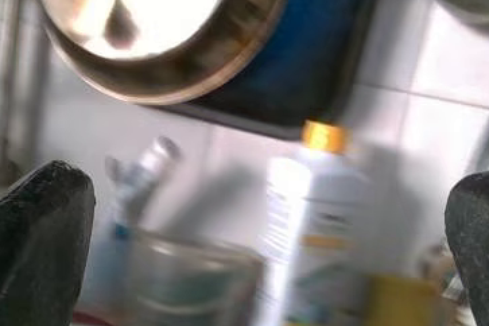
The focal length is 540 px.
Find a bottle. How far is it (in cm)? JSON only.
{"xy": [318, 193], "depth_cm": 47.5}
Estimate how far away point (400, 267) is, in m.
0.570
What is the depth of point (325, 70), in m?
0.512
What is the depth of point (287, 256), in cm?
48.5
